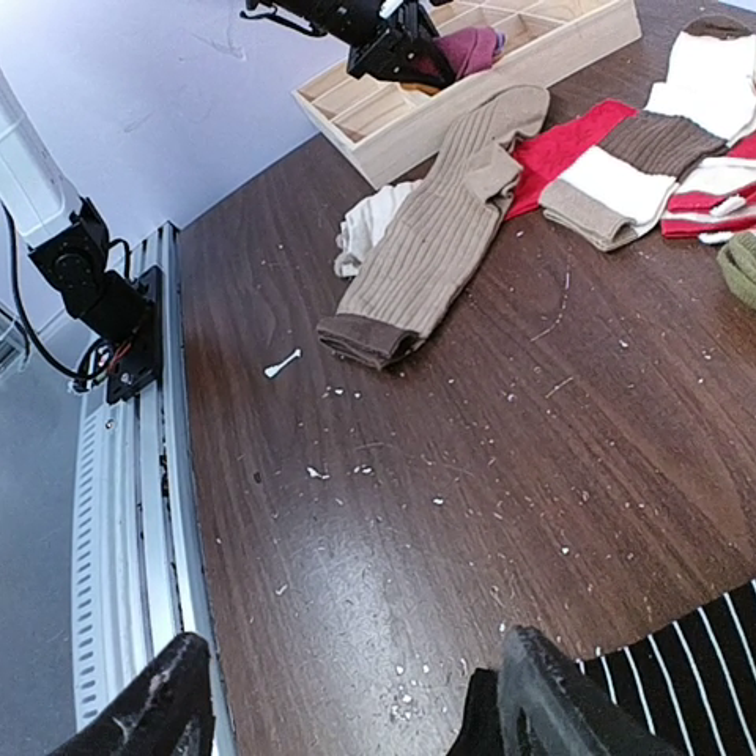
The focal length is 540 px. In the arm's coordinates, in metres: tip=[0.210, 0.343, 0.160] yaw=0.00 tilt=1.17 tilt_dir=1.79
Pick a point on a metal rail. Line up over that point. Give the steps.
Metal rail: at (137, 522)
Going straight down, the gripper lands at: (519, 700)
Offset right in the picture ≈ -0.259 m
Offset up in the picture ≈ 0.143 m
Picture right, in the arm's axes = (cos(yaw), sin(yaw)) = (cos(0.00), sin(0.00)) = (1.000, 0.000)
Picture up, in the arm's axes = (-sin(yaw), cos(yaw)) = (0.000, 1.000)
Move = offset right × picture right + offset up × picture up = -0.259 × (1.000, 0.000) + 0.143 × (0.000, 1.000) = (-0.259, 0.143) m
Goal = tip + move = (0.210, 0.343) + (-0.259, 0.143) = (-0.049, 0.486) m
Length of the move = √((-0.259)² + 0.143²) = 0.296 m
Lined up to begin with (within 0.02 m)? 0.296 ≥ 0.02, so no
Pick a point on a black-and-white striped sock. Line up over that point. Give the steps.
Black-and-white striped sock: at (734, 663)
Going straight down, the gripper lands at: (519, 700)
Offset right in the picture ≈ 0.092 m
Offset up in the picture ≈ -0.008 m (measured in the arm's xy plane; from this camera angle, the point appears above the landing spot)
Picture right, in the arm's axes = (cos(yaw), sin(yaw)) = (cos(0.00), sin(0.00)) = (1.000, 0.000)
Picture up, in the arm's axes = (-sin(yaw), cos(yaw)) = (0.000, 1.000)
Move = offset right × picture right + offset up × picture up = 0.092 × (1.000, 0.000) + (-0.008) × (0.000, 1.000) = (0.092, -0.008) m
Goal = tip + move = (0.210, 0.343) + (0.092, -0.008) = (0.302, 0.335) m
Length of the move = √(0.092² + (-0.008)²) = 0.092 m
Lined up to begin with (within 0.02 m)? 0.092 ≥ 0.02, so no
